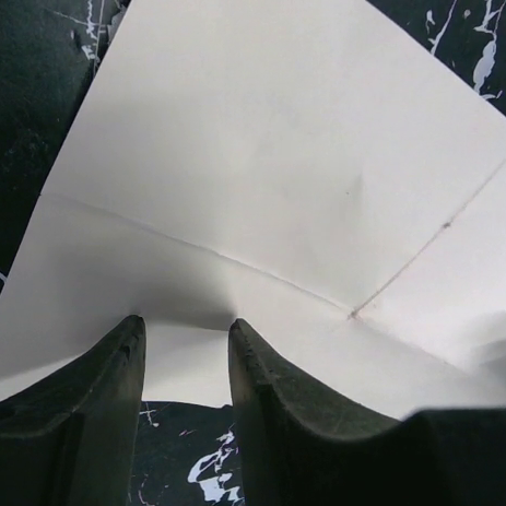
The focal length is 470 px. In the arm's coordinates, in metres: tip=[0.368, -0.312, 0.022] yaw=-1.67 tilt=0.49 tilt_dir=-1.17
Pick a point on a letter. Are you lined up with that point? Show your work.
Letter: pixel (304, 163)
Spot straight below the gripper: (173, 308)
Offset right in the picture ≈ 0.045 m
Offset up in the picture ≈ 0.043 m
Picture right, in the arm's axes = (cos(yaw), sin(yaw)) = (cos(-1.67), sin(-1.67)) = (-0.099, -0.995)
Picture up, in the arm's axes = (-sin(yaw), cos(yaw)) = (0.995, -0.099)
Move = offset right × picture right + offset up × picture up = 0.045 × (-0.099, -0.995) + 0.043 × (0.995, -0.099) = (0.038, -0.049) m
Goal = tip + move = (0.368, -0.312) + (0.038, -0.049) = (0.406, -0.361) m
Distance to move = √(0.038² + (-0.049)²) = 0.062 m
Lined up (within 0.02 m)? 0.062 ≥ 0.02, so no
